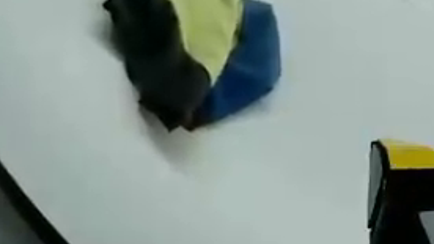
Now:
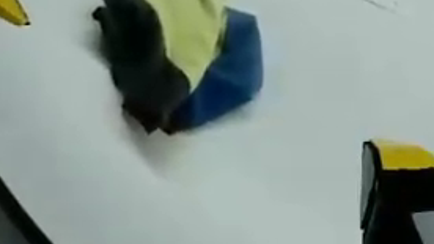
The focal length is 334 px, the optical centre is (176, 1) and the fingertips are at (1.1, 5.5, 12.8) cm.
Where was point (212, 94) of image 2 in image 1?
[232, 87]
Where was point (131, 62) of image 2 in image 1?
[146, 55]
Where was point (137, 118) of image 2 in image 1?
[155, 113]
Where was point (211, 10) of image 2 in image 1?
out of view
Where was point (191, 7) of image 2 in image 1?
out of view
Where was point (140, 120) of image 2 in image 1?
[158, 115]
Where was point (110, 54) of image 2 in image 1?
[123, 46]
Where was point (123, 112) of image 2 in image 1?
[140, 107]
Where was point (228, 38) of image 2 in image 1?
[245, 28]
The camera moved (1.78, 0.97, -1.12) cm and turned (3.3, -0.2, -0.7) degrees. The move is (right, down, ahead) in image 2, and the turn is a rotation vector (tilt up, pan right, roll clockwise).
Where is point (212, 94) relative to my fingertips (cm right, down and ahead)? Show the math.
Match in image 1: (232, 87)
Lens distortion: small
With the camera's turn undone = (232, 87) rotated by (-3.3, 0.2, 0.7) degrees = (233, 109)
Shift in x = 233 - 212 = 21 px
Pixels from centre = 233 - 176 = 57 px
Depth = (focal length * move right - pixels from centre * move ahead) / shift = (334 * 1.78 - 57 * (-1.12)) / 21 = (594.52 - (-63.84)) / 21 = 658.36 / 21 = 31.4 cm
Right of the camera ≈ 3.5 cm
Down from the camera ≈ 9.1 cm
Offset = (right, down, depth) - fingertips = (3.5, 9.1, 31.4) - (1.1, 5.5, 12.8) = (2.4, 3.6, 18.6) cm
Between the fingers? no
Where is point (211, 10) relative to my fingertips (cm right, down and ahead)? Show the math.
Match in image 1: out of view, so can't triangulate
Depth by eye ≈ 38.0 cm
Right of the camera = (x - centre x) * depth / focal length = (211 - 176) * 38.0 / 334 = 4.0 cm
Down from the camera = (y - centre y) * depth / focal length = (10 - 1) * 38.0 / 334 = 1.0 cm
Offset = (right, down, depth) - fingertips = (4.0, 1.0, 38.0) - (1.1, 5.5, 12.8) = (2.9, -4.5, 25.2) cm
Between the fingers? no
